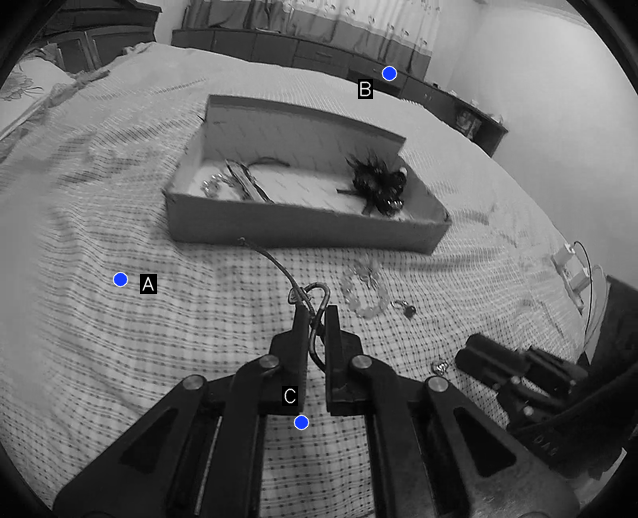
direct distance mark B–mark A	259.8 cm
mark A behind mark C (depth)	2.4 cm
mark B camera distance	182.0 cm
